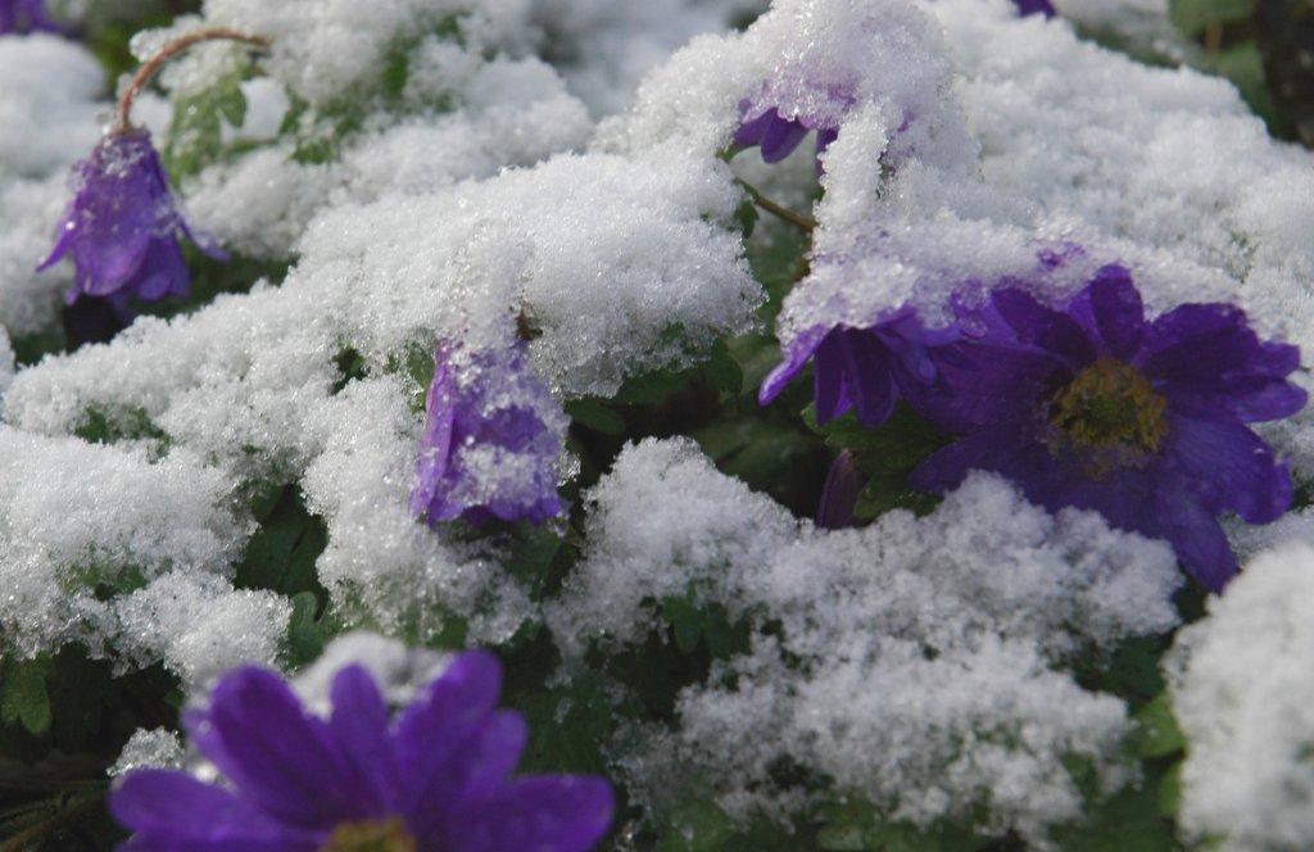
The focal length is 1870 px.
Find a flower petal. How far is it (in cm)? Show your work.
Position in the image: (276, 751)
Edges: (213, 692), (348, 817)
Span in pixels = √((348 - 213)² + (817 - 692)²) = 184 px
True span ≈ 1.6 cm
Distance from the camera = focal length × true span / span in pixels = 1870 × 1.6 / 184 = 16.3 cm
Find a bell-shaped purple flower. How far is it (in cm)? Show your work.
Position in the image: (864, 366)
Edges: (759, 391), (955, 336)
Span in pixels = √((955 - 759)² + (391 - 336)²) = 204 px
True span ≈ 2.1 cm
Distance from the camera = focal length × true span / span in pixels = 1870 × 2.1 / 204 = 19.2 cm
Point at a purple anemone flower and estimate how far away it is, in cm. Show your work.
Position in the image: (1119, 416)
Edges: (942, 372), (1285, 467)
Span in pixels = √((1285 - 942)² + (467 - 372)²) = 356 px
True span ≈ 3.8 cm
Distance from the camera = focal length × true span / span in pixels = 1870 × 3.8 / 356 = 20.0 cm
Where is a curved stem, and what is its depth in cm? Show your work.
Position in the image: (166, 57)
Edges: (110, 127), (236, 31)
Span in pixels = √((236 - 110)² + (127 - 31)²) = 158 px
True span ≈ 2.2 cm
Distance from the camera = focal length × true span / span in pixels = 1870 × 2.2 / 158 = 26.0 cm
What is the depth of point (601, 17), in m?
0.335
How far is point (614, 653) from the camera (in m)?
0.196
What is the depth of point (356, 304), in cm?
22.2
